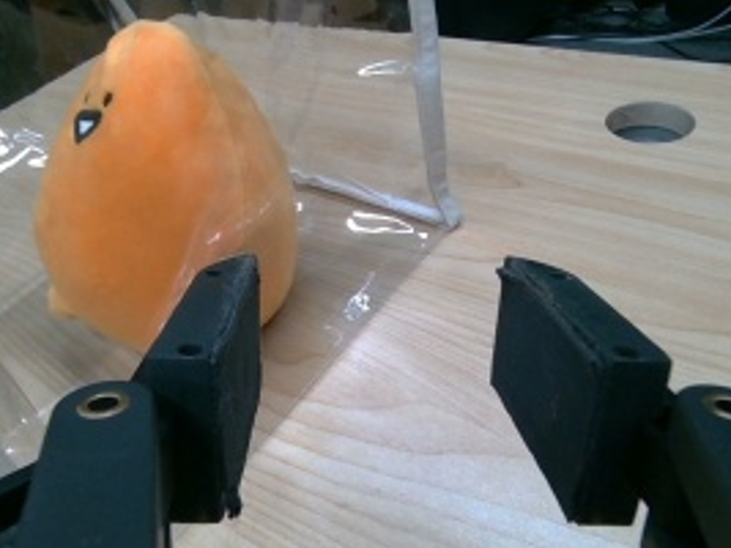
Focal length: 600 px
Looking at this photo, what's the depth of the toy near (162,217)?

8.6 in.

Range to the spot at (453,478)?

8.9 in.

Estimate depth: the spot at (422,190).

14.0 in.

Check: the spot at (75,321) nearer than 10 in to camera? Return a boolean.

False

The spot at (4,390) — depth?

11.3 in.

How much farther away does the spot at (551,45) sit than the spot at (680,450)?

69.2 in.

